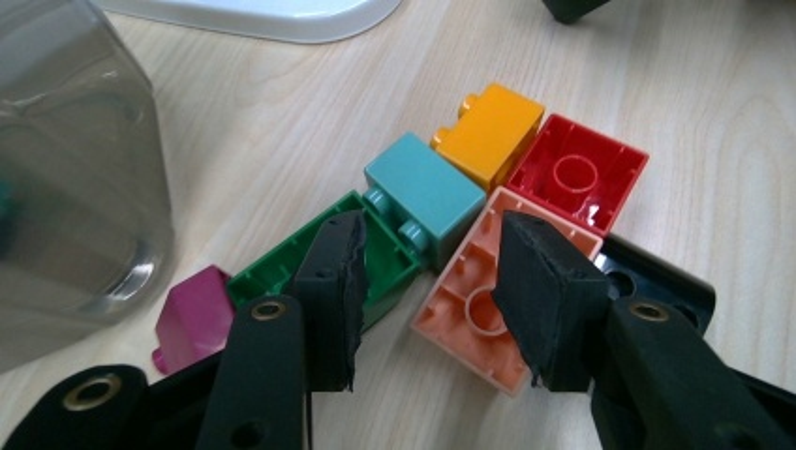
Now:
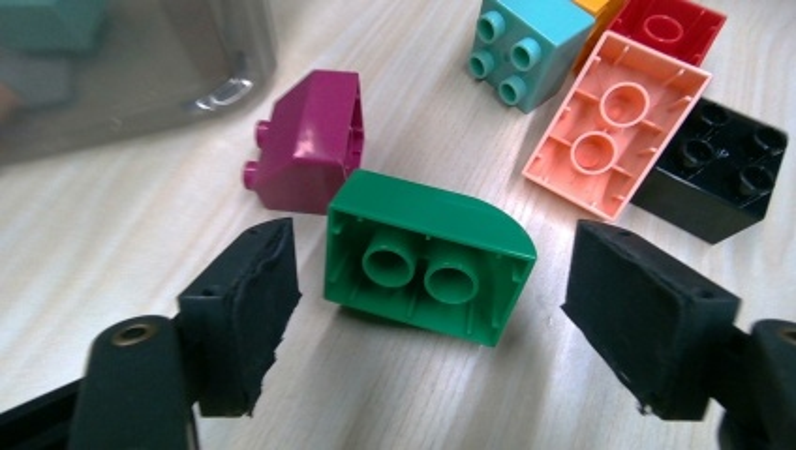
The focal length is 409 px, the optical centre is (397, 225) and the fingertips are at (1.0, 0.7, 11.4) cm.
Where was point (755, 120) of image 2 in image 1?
[678, 273]
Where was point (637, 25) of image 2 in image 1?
[545, 170]
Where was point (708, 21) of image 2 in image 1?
[628, 162]
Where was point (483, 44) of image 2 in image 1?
[373, 217]
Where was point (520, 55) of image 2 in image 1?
[405, 239]
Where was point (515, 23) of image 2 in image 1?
[396, 206]
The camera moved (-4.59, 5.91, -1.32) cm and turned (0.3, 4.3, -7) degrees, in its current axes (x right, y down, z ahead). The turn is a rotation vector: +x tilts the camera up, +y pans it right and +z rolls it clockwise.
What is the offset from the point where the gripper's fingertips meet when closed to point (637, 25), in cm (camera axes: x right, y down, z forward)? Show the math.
Match in image 1: (545, 170)
Lens distortion: small
Corrected for the turn = (545, 170) rotated by (-0.3, -4.3, 7) degrees = (516, 190)
Shift in y = 190 - 25 = 165 px
Pixels from centre = 190 - 225 = -35 px
Depth = (focal length * move down - pixels from centre * move ahead) / shift = (409 * 5.91 - (-35) * (-1.32)) / 165 = (2417.19 - 46.2) / 165 = 2370.99 / 165 = 14.4 cm
Right of the camera = (x - centre x) * depth / focal length = (637 - 397) * 14.4 / 409 = 8.4 cm
Down from the camera = (y - centre y) * depth / focal length = (25 - 225) * 14.4 / 409 = -7.0 cm
From the fingertips = (right, down, depth) - fingertips = (8.4, -7.0, 14.4) - (1.0, 0.7, 11.4) = (7.4, -7.7, 3.0) cm
If I closed now, would that point be between the fingertips? no
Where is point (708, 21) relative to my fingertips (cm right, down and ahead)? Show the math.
Match in image 1: (628, 162)
Lens distortion: small
Corrected for the turn = (628, 162) rotated by (-0.3, -4.3, 7) degrees = (595, 192)
Shift in y = 192 - 21 = 171 px
Pixels from centre = 192 - 225 = -33 px
Depth = (focal length * move down - pixels from centre * move ahead) / shift = (409 * 5.91 - (-33) * (-1.32)) / 171 = (2417.19 - 43.56) / 171 = 2373.63 / 171 = 13.9 cm
Right of the camera = (x - centre x) * depth / focal length = (708 - 397) * 13.9 / 409 = 10.6 cm
Down from the camera = (y - centre y) * depth / focal length = (21 - 225) * 13.9 / 409 = -6.9 cm
From the fingertips = (right, down, depth) - fingertips = (10.6, -6.9, 13.9) - (1.0, 0.7, 11.4) = (9.6, -7.6, 2.5) cm
If I closed now, would that point be between the fingertips? no
